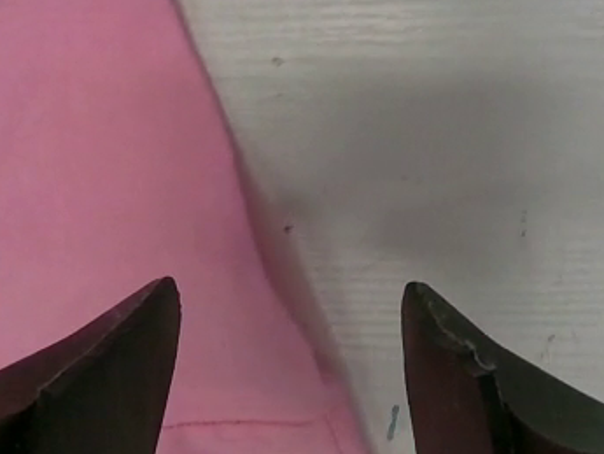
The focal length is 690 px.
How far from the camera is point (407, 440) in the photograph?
0.20m

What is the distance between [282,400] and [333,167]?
7.3cm

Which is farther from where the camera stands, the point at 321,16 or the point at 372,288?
the point at 372,288

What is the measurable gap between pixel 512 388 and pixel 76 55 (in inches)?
5.79

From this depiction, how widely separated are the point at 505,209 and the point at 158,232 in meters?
0.10

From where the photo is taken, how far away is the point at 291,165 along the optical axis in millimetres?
181

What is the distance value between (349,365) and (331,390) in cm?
1.0

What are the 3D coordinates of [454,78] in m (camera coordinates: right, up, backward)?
(0.037, 0.036, -0.164)

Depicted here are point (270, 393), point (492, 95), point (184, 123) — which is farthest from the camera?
point (270, 393)

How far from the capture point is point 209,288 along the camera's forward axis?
7.82 inches

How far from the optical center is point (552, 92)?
160 millimetres

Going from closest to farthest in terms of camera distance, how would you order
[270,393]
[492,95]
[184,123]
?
1. [492,95]
2. [184,123]
3. [270,393]

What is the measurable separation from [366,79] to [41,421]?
0.12 meters

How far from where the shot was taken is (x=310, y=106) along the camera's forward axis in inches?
6.87

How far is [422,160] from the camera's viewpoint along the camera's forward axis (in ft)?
0.56

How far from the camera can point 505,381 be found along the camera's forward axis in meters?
0.09

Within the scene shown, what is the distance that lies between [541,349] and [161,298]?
0.10 m

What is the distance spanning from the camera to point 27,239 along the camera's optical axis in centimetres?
20.7

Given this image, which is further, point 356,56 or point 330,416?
point 330,416

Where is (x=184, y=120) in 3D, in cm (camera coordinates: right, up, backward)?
(-3.1, 2.8, -18.3)

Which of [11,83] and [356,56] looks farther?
[11,83]

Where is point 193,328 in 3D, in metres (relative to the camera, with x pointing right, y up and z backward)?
(-0.032, -0.030, -0.204)

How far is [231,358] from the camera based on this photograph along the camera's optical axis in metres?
0.20
